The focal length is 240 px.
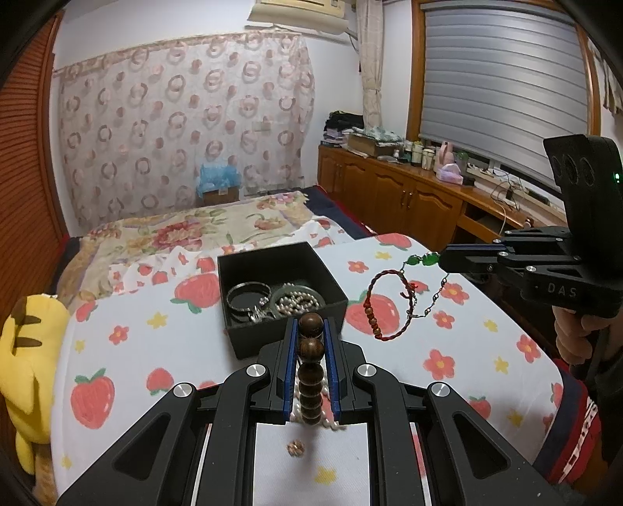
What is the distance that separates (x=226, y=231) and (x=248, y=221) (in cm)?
14.0

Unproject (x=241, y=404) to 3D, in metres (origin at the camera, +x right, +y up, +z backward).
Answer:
(-0.021, -0.041, -0.060)

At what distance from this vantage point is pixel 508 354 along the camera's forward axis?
9.45 inches

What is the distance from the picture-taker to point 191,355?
23.7 centimetres

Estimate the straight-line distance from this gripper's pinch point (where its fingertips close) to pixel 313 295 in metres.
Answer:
0.19

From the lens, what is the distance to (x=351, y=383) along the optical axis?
76 mm

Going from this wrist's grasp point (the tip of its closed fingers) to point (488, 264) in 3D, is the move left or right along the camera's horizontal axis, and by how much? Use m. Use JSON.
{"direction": "right", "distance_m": 0.122}

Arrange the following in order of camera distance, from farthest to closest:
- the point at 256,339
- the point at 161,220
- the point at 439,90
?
the point at 439,90
the point at 161,220
the point at 256,339

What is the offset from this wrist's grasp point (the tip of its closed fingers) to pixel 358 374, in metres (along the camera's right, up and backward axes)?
(0.017, -0.003, 0.055)

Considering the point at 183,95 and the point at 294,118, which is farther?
the point at 294,118

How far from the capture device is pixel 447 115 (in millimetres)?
1354

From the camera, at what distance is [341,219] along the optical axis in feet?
3.93

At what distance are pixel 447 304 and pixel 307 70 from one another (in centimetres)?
224.6

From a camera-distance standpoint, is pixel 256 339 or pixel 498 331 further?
pixel 498 331

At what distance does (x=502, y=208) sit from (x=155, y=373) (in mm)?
1498

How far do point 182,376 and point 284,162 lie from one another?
6.966 feet

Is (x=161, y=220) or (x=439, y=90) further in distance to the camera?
(x=439, y=90)

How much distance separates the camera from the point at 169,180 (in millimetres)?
1665

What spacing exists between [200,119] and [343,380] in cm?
210.8

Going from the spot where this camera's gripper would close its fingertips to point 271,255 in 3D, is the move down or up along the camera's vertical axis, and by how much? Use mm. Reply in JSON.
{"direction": "up", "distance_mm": 48}

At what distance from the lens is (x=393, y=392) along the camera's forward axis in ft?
0.21

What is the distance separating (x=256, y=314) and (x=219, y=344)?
0.06m

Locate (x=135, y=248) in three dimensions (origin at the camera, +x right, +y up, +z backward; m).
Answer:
(-0.834, 0.080, -0.911)

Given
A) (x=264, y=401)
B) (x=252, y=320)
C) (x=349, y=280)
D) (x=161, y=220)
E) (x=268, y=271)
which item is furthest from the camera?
(x=161, y=220)

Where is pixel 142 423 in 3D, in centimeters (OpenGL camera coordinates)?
(-5.0, -4.7, -4.5)

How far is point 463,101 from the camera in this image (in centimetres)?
117.6

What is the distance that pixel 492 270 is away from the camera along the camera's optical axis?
0.13 metres
